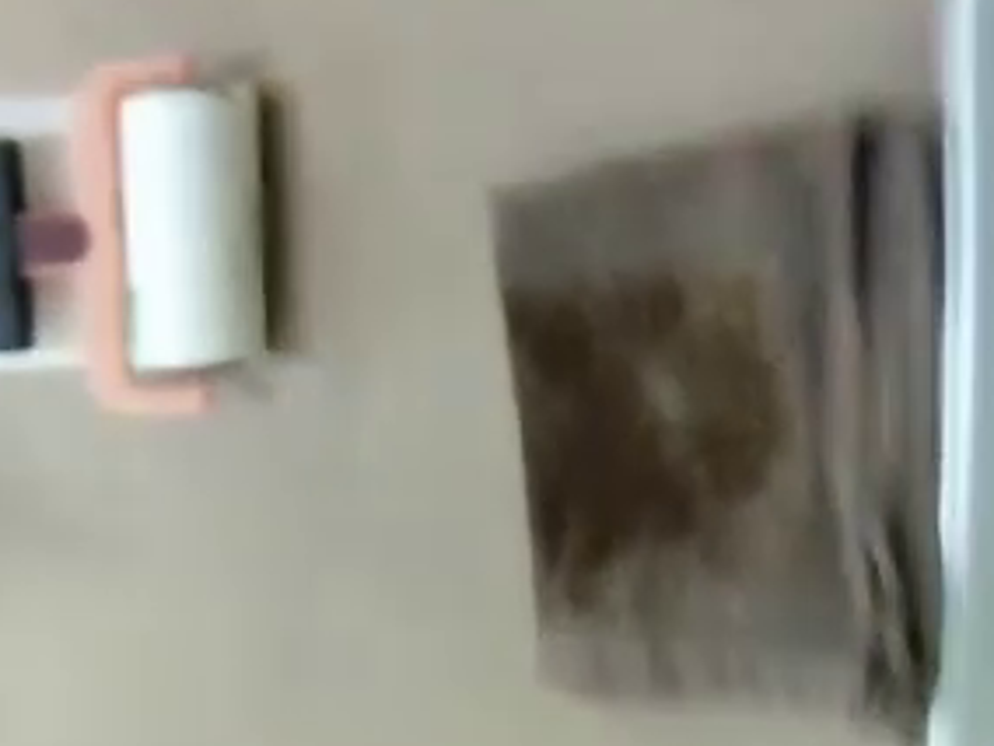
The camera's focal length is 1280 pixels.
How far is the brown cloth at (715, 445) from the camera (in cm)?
37.7
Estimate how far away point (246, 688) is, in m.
0.539
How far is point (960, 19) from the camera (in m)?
0.278
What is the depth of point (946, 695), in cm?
30.1
